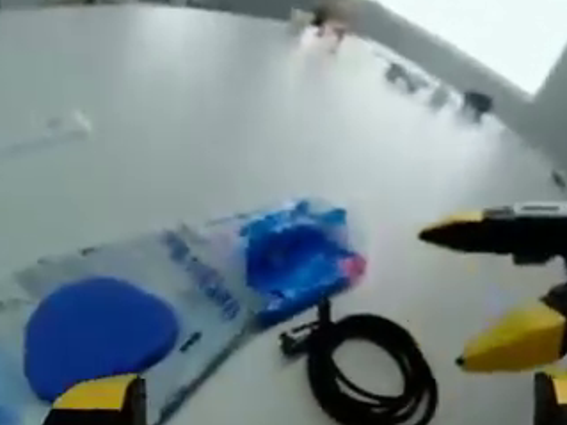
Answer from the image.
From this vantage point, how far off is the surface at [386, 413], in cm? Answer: 23.6
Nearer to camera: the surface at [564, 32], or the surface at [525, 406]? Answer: surface at [525, 406]
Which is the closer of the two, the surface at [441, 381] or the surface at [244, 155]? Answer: surface at [441, 381]
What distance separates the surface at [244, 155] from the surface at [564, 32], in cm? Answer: 202.6
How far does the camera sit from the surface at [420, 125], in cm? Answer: 83.4
